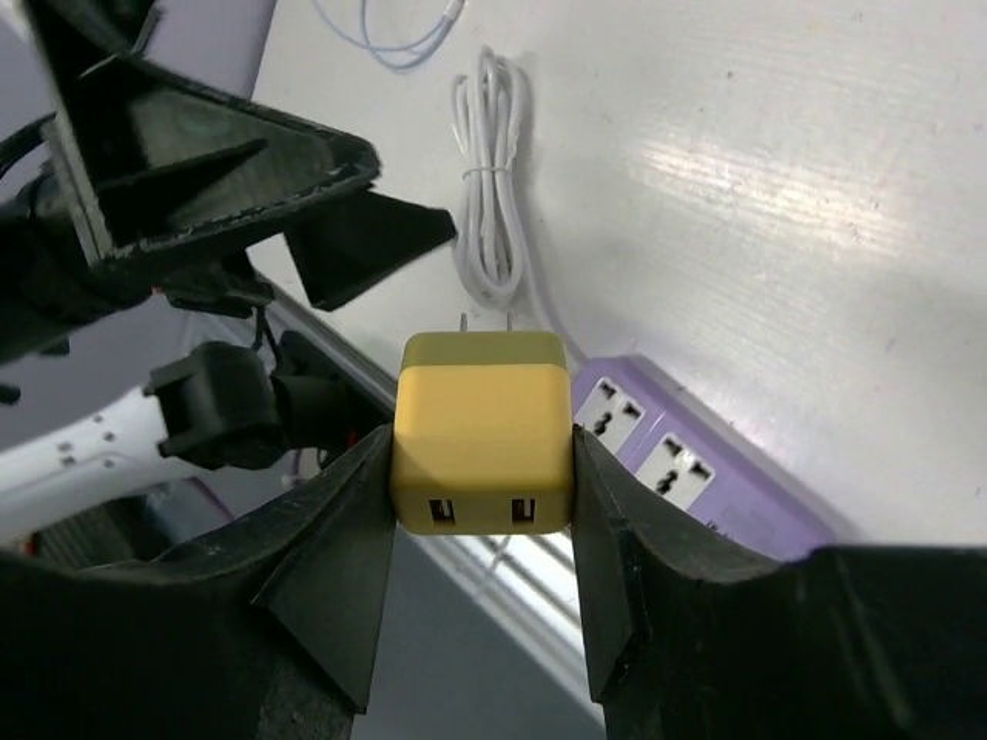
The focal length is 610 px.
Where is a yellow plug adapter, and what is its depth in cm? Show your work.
Pixel: (481, 461)
Opposite edges: (481, 332), (481, 532)
Size in pixels = 532 - 332 = 200 px
Real size ~ 4.7 cm
Depth = focal length * real size / size in pixels = 610 * 4.7 / 200 = 14.3 cm
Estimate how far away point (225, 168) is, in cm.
18.5
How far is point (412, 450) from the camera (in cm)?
13.3
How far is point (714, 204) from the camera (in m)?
0.34
